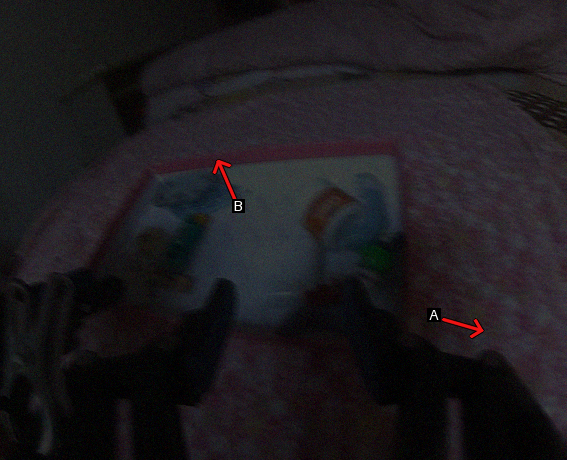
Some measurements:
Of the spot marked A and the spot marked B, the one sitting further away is the spot marked B.
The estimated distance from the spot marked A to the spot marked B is 283mm.
